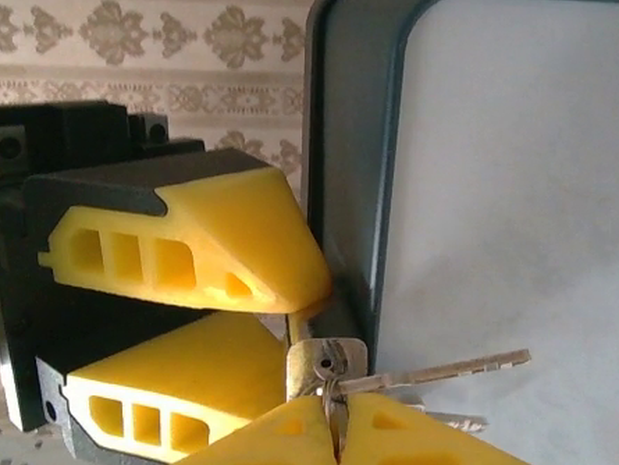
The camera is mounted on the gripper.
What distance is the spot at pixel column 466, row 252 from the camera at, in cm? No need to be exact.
It's about 11 centimeters away.

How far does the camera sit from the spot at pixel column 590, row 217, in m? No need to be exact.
I'd estimate 0.11 meters.

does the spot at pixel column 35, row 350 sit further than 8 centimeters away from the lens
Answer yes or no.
Yes

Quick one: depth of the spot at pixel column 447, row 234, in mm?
It's about 105 millimeters away.

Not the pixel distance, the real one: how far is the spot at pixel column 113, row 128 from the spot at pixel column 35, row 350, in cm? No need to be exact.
approx 7 centimeters

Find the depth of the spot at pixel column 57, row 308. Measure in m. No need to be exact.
Looks like 0.15 meters.

